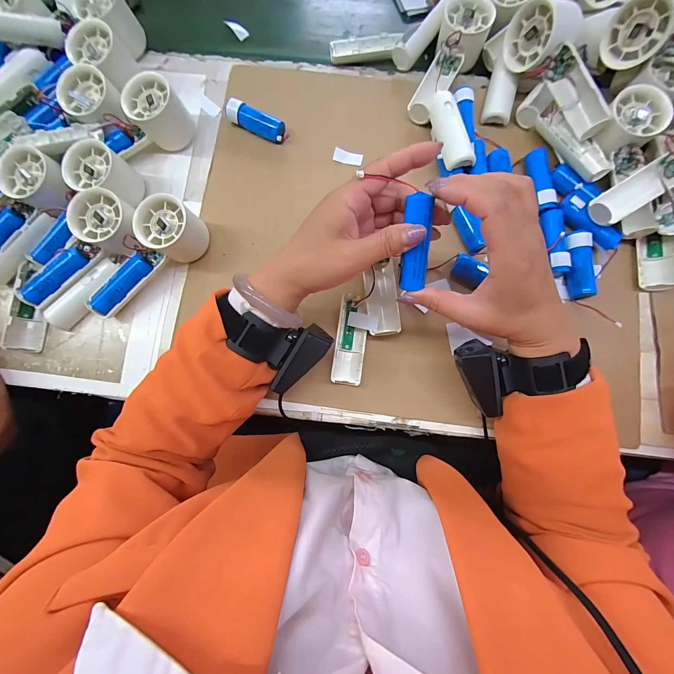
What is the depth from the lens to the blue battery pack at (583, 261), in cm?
33.5
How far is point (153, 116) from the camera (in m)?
0.335
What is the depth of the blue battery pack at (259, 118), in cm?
37.2
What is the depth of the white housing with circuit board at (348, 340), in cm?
33.1
